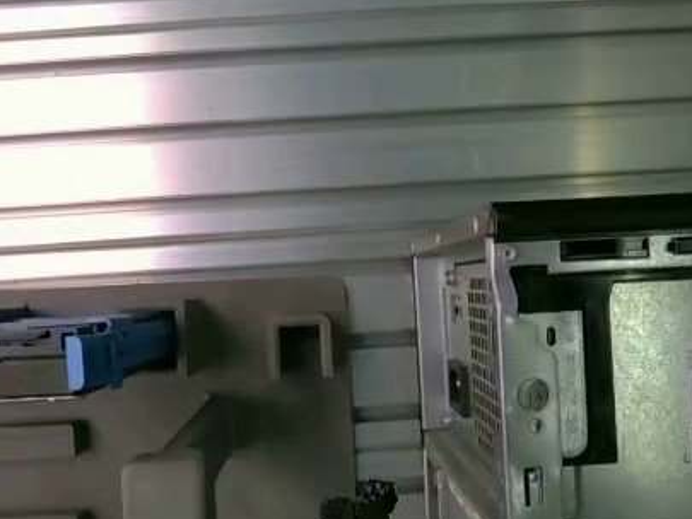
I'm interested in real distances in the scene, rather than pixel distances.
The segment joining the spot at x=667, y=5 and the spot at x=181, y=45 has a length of 267 mm.
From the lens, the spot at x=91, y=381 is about 201 mm away.
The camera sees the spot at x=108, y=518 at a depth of 345 mm.
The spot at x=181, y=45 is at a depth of 366 mm.
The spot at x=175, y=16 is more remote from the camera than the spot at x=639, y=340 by 154 mm.
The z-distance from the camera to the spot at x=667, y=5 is 380 mm.
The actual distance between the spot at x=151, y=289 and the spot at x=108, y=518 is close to 121 mm.
